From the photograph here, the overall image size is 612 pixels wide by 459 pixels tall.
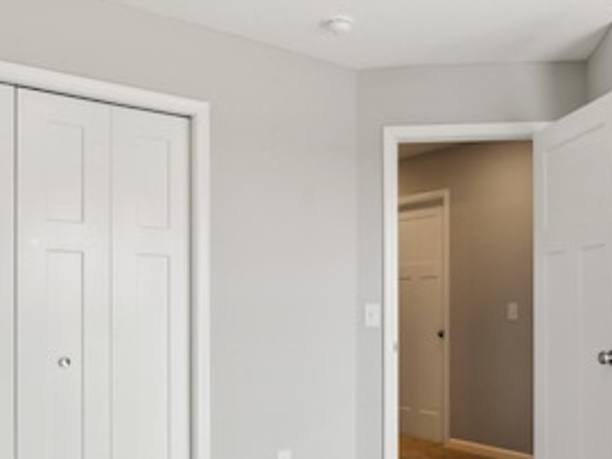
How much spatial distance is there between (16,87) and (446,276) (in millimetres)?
3816

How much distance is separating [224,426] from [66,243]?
1.07m

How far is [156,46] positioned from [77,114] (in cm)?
48

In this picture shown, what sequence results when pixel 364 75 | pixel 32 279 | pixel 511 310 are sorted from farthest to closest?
pixel 511 310
pixel 364 75
pixel 32 279

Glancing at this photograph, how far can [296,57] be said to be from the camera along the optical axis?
357 centimetres

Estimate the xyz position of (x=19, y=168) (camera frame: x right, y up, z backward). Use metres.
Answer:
(-1.09, 0.22, -2.73)

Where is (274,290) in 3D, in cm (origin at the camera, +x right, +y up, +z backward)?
(-15, -31, -334)

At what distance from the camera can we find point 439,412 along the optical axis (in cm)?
560

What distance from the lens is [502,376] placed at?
5108 millimetres

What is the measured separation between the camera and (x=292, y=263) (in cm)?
342

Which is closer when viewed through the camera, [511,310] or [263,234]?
[263,234]

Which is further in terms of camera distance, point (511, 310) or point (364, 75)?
point (511, 310)

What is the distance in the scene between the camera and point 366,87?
12.4 feet

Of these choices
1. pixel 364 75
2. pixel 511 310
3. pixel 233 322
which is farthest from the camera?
pixel 511 310

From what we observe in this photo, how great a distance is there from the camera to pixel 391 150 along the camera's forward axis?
374 centimetres

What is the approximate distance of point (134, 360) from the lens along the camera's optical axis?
292cm

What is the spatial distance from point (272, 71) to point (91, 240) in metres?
1.23

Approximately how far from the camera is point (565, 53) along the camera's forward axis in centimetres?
351

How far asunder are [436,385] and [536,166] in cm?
269

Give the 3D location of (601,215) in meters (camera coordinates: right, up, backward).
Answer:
(1.26, 0.05, -2.90)

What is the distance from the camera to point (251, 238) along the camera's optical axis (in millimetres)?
3293

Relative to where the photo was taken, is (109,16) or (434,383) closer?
(109,16)

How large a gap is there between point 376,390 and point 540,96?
68.4 inches
